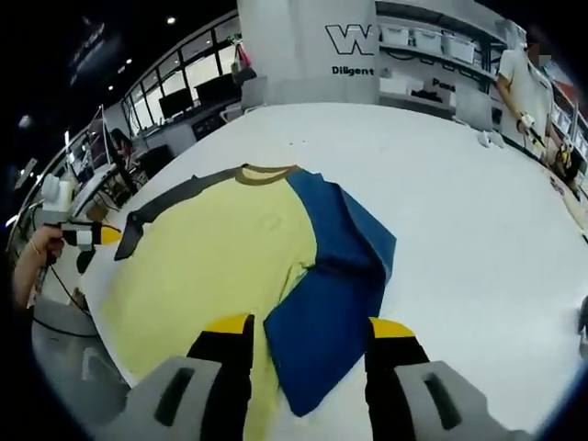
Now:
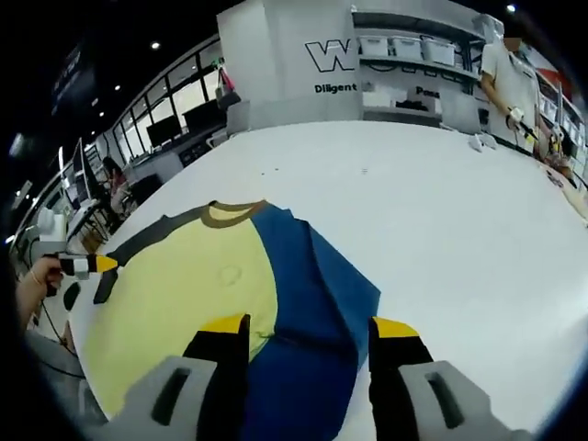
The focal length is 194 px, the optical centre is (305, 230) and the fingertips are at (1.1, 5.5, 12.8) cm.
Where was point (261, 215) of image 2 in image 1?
[295, 176]
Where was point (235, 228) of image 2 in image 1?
[271, 186]
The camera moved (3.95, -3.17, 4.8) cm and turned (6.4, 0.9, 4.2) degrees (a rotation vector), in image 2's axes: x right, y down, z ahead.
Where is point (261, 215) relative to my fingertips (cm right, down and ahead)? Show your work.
In image 1: (295, 176)
Lens distortion: small
With the camera's turn undone = (295, 176) rotated by (-6.4, -0.9, -4.2) degrees = (289, 200)
Shift in x = 289 - 261 = 28 px
Pixels from centre = 289 - 305 = -16 px
Depth = (focal length * move right - pixels from centre * move ahead) / shift = (194 * 3.95 - (-16) * 4.8) / 28 = (766.3 - (-76.8)) / 28 = 843.1 / 28 = 30.1 cm
Right of the camera = (x - centre x) * depth / focal length = (261 - 305) * 30.1 / 194 = -6.8 cm
Down from the camera = (y - centre y) * depth / focal length = (215 - 230) * 30.1 / 194 = -2.3 cm
Offset = (right, down, depth) - fingertips = (-6.8, -2.3, 30.1) - (1.1, 5.5, 12.8) = (-7.9, -7.8, 17.3) cm
If I closed now, would that point be between the fingertips? no
